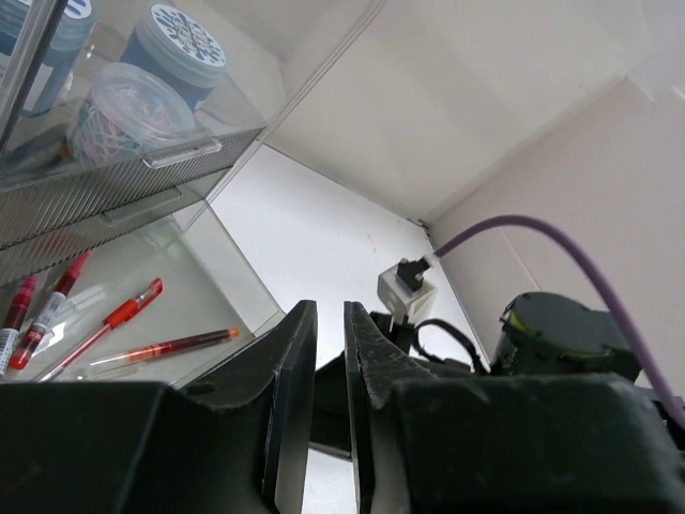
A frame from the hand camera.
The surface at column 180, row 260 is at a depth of 41.4 centimetres.
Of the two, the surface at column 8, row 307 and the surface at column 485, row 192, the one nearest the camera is the surface at column 8, row 307.
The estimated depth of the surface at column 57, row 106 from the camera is 25.6 centimetres.
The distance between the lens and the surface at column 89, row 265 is 34.2 centimetres.
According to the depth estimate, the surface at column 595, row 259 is 79.3 centimetres from the camera.
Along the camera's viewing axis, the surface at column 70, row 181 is 18.9 centimetres out.
